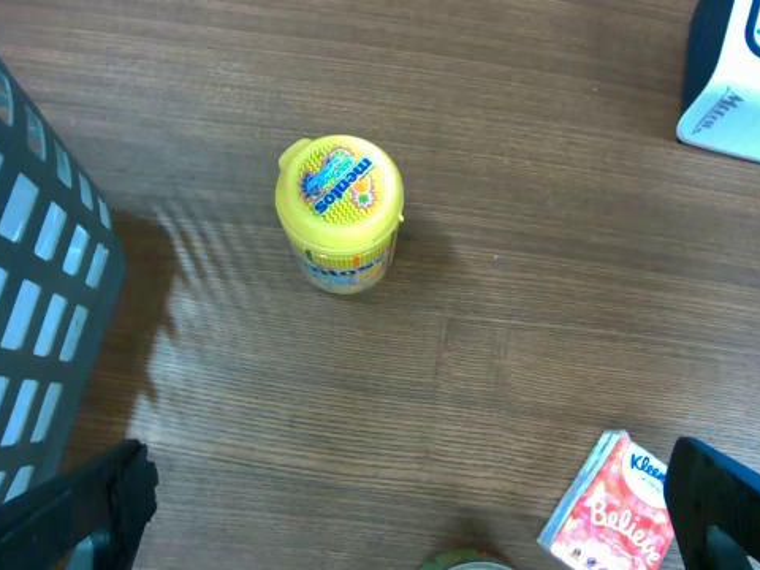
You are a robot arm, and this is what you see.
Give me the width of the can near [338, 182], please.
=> 5.4 cm
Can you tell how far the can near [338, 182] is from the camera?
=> The camera is 22.1 cm from the can near [338, 182].
